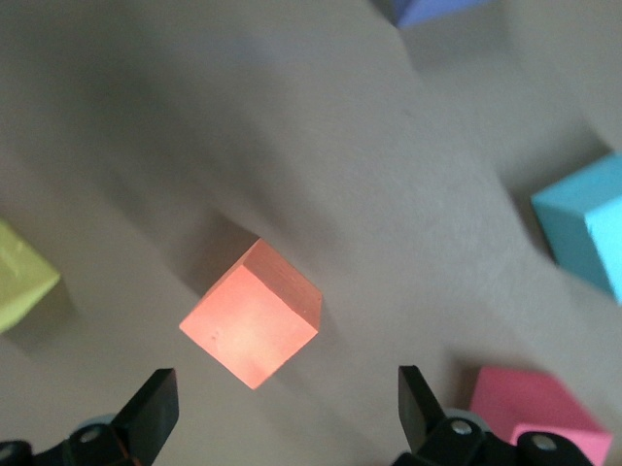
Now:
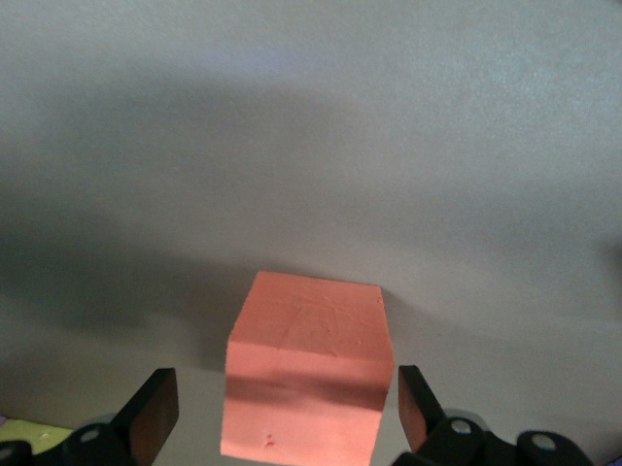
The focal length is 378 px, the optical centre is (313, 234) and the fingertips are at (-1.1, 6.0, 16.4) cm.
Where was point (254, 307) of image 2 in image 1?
[253, 254]
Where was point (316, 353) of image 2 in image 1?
[284, 302]
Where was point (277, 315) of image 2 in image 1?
[267, 269]
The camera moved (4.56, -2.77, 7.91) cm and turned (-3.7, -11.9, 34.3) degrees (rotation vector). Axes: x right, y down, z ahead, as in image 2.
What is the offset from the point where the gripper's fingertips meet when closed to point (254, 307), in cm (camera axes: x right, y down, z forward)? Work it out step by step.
Match in image 1: (253, 254)
Lens distortion: small
Corrected for the turn = (253, 254) rotated by (3.7, 11.9, -34.3) degrees = (342, 238)
Disparity in x = 342 - 254 = 88 px
Pixels from centre = 342 - 313 = 29 px
Depth = (focal length × move right - pixels from centre × move ahead) / disparity = (378 × 4.56 - 29 × 7.91) / 88 = (1723.68 - 229.39) / 88 = 1494.29 / 88 = 17.0 cm
Right of the camera = (x - centre x) × depth / focal length = (254 - 313) × 17.0 / 378 = -2.7 cm
Down from the camera = (y - centre y) × depth / focal length = (307 - 234) × 17.0 / 378 = 3.3 cm
Offset = (right, down, depth) - fingertips = (-2.7, 3.3, 17.0) - (-1.1, 6.0, 16.4) = (-1.6, -2.7, 0.6) cm
Between the fingers? no
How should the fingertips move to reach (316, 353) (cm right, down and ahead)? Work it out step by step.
Match in image 1: (284, 302)
Lens distortion: small
Corrected for the turn = (284, 302) rotated by (3.7, 11.9, -34.3) degrees = (395, 261)
Disparity in y = 261 - 353 = -92 px
Pixels from centre = 261 - 234 = 27 px
Depth = (focal length × move down - pixels from centre × move ahead) / disparity = (378 × (-2.77) - 27 × 7.91) / (-92) = (-1047.06 - 213.57) / (-92) = -1260.63 / (-92) = 13.7 cm
Right of the camera = (x - centre x) × depth / focal length = (316 - 313) × 13.7 / 378 = 0.1 cm
Down from the camera = (y - centre y) × depth / focal length = (353 - 234) × 13.7 / 378 = 4.3 cm
Offset = (right, down, depth) - fingertips = (0.1, 4.3, 13.7) - (-1.1, 6.0, 16.4) = (1.2, -1.7, -2.7) cm
Between the fingers? no
